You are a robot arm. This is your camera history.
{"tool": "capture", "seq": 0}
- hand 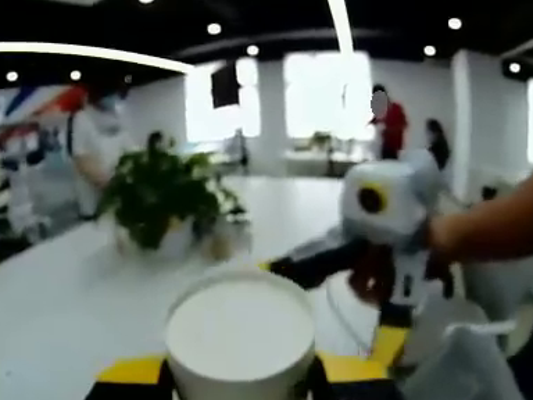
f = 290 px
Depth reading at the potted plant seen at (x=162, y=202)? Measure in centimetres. around 69.2 centimetres
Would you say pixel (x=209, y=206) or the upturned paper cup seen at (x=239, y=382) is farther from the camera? pixel (x=209, y=206)
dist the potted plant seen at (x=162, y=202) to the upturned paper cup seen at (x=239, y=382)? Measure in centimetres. around 67.0 centimetres
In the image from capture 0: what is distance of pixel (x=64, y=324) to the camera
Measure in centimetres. around 46.8 centimetres
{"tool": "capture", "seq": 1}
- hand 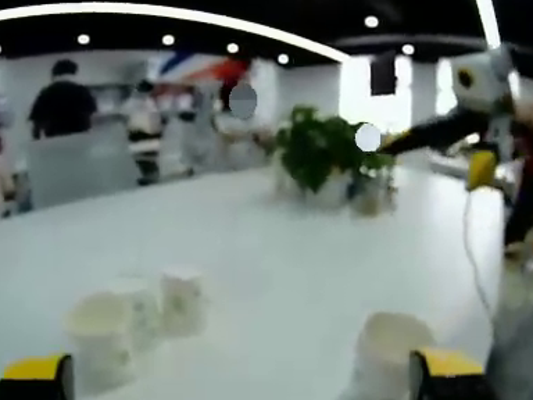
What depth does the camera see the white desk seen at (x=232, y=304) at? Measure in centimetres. around 41.0 centimetres
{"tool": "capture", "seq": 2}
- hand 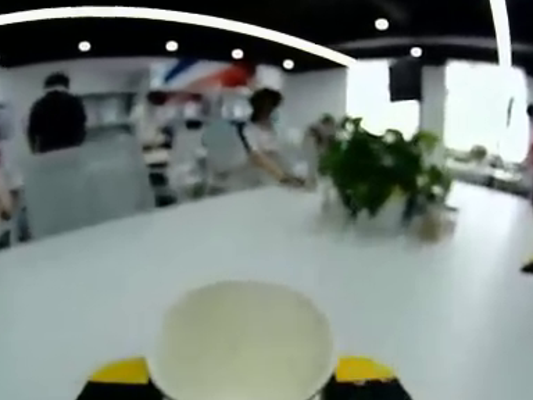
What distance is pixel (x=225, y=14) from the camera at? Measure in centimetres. around 405.3 centimetres
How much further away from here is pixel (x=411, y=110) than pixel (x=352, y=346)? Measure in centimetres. around 466.8 centimetres
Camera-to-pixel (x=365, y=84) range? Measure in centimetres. around 562.8 centimetres
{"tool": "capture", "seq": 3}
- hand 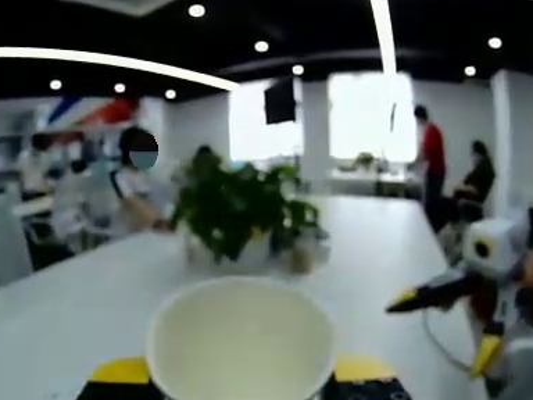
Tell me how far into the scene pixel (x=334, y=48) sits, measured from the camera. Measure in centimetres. around 424.1 centimetres
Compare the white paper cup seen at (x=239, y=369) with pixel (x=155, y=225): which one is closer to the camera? the white paper cup seen at (x=239, y=369)
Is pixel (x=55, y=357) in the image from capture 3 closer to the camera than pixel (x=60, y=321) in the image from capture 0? yep
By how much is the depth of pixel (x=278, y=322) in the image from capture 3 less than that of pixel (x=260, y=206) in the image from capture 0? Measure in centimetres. 121.0 centimetres
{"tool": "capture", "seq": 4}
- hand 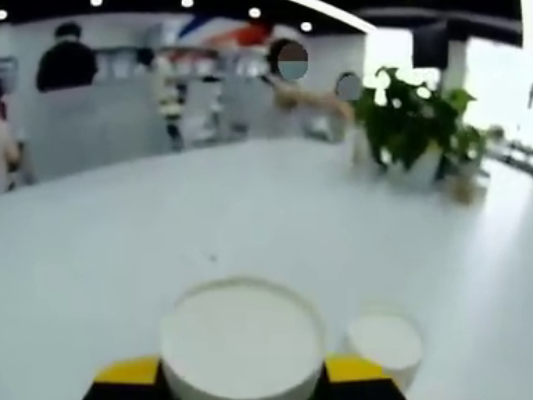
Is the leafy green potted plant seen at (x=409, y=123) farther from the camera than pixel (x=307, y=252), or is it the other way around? the leafy green potted plant seen at (x=409, y=123)
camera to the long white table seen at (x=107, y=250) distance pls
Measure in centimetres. around 36.3 centimetres
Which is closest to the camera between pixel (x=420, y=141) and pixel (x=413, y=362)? pixel (x=413, y=362)
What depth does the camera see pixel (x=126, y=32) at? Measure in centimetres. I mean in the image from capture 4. around 394.5 centimetres
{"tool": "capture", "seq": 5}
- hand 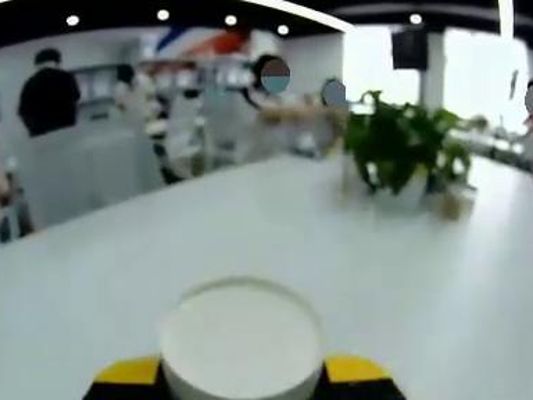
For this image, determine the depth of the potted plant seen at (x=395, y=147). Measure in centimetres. around 65.0 centimetres
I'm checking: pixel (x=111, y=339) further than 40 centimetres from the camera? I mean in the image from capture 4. nope
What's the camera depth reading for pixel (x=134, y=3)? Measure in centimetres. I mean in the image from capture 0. around 277.0 centimetres
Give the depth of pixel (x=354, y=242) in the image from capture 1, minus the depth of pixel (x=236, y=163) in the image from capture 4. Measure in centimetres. -17.0 centimetres
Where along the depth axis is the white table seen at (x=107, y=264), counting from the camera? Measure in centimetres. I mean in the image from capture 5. around 50.3 centimetres
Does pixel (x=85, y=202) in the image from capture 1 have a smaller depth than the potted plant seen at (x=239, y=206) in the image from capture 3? nope
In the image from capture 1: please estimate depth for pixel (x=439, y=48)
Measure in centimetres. around 414.9 centimetres
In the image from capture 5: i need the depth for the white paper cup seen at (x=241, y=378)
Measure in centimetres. around 7.1 centimetres
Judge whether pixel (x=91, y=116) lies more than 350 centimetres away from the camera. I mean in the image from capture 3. yep
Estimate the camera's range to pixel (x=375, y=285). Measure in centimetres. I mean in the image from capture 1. around 47.1 centimetres
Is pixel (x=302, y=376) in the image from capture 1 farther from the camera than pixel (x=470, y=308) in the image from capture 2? nope
